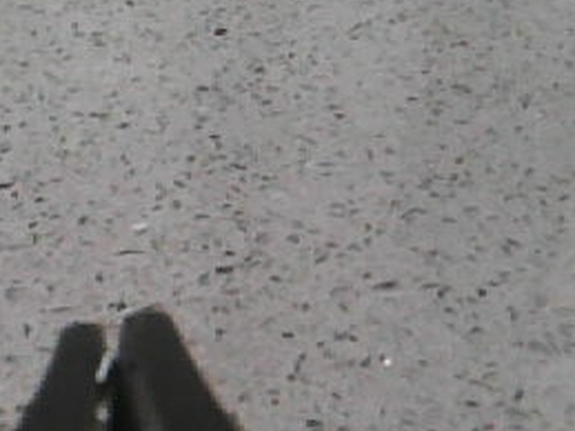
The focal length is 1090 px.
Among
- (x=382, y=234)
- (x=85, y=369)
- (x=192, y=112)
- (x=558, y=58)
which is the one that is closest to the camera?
(x=85, y=369)

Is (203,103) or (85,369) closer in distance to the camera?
(85,369)

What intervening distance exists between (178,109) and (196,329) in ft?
0.214

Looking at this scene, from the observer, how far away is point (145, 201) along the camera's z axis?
0.216 m

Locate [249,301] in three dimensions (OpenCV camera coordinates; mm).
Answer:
(-7, 15, 198)

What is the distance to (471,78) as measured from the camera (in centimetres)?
25.3

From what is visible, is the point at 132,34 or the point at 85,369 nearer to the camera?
the point at 85,369

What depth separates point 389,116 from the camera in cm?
24.1

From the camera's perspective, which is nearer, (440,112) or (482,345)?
(482,345)

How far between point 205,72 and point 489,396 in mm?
103

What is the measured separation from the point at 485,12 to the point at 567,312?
100mm

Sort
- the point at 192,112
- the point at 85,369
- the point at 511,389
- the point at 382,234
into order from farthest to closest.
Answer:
the point at 192,112, the point at 382,234, the point at 511,389, the point at 85,369

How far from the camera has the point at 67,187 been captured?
0.218 metres

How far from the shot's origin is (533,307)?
7.88 inches

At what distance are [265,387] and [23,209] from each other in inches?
2.47

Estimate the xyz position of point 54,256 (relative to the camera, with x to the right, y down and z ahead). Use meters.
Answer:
(-0.043, 0.008, 0.203)

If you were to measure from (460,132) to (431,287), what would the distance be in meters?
0.048

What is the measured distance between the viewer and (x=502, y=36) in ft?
0.877

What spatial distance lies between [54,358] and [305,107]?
0.481 feet

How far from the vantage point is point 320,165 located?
0.227 metres

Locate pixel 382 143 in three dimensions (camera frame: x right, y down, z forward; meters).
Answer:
(0.020, -0.015, 0.234)

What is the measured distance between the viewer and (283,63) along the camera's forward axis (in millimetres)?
255

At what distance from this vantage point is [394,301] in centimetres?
20.0
